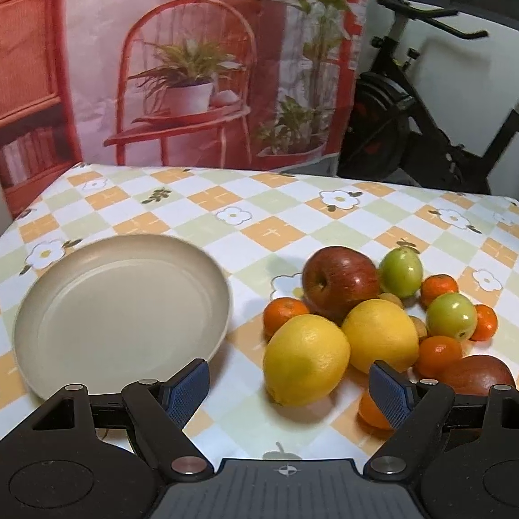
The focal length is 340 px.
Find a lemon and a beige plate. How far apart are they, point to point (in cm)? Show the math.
Lemon: pixel (309, 352), depth: about 20.9 cm
Beige plate: pixel (128, 307), depth: about 27.9 cm
Difference in the image plane: about 15.7 cm
Depth difference = 27.9 - 20.9 = 7.0 cm
Straight-line distance = sqrt(difference in the image plane^2 + depth difference^2) = sqrt(15.7^2 + 7.0^2) = 17.2 cm
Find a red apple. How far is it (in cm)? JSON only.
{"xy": [339, 276], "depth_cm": 26.7}
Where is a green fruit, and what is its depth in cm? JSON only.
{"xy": [452, 313], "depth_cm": 26.2}
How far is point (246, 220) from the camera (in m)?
0.41
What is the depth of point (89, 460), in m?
0.06
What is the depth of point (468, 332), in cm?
26.7
